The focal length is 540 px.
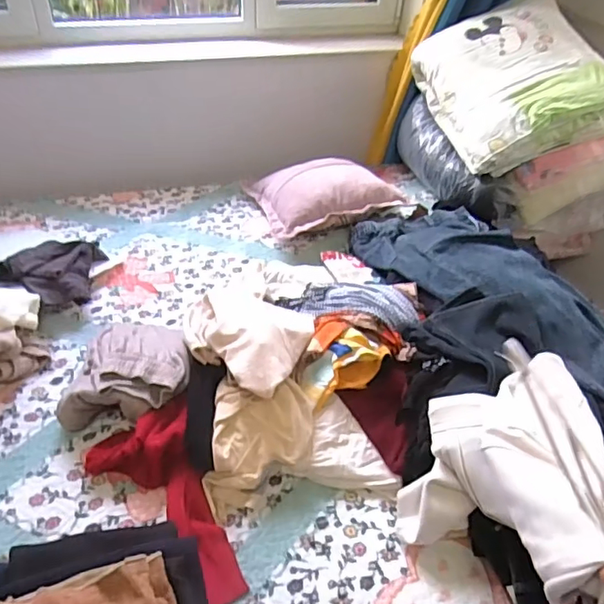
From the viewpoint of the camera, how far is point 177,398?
104.0cm

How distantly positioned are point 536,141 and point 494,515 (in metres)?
1.09

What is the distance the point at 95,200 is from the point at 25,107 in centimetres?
45.9

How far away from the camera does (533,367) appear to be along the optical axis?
935 mm

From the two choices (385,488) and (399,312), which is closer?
(385,488)

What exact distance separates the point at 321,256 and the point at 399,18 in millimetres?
1054

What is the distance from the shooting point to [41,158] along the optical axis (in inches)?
76.86

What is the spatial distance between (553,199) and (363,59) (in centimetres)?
93.7

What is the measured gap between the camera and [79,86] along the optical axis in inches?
74.67

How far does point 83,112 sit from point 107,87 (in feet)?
0.41

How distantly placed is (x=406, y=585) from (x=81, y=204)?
56.06 inches

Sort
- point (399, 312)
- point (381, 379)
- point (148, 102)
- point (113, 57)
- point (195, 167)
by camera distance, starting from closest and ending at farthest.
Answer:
point (381, 379) < point (399, 312) < point (113, 57) < point (148, 102) < point (195, 167)

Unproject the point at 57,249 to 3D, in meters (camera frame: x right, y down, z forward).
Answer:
(-0.598, -0.127, 1.321)

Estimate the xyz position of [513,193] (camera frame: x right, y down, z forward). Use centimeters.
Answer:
(62.3, -32.0, 159.2)

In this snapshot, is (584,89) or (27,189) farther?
(27,189)

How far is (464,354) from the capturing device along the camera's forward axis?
101.1 centimetres

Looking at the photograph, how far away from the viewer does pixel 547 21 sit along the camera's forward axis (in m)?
1.56

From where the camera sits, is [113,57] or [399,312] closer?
[399,312]

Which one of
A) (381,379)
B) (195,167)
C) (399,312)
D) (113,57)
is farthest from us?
(195,167)

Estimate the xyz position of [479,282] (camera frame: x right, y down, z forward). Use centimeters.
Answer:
(40.3, -4.3, 122.6)

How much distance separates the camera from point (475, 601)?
33.38 inches

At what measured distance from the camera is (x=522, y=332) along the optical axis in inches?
43.95

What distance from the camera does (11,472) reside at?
3.297 ft
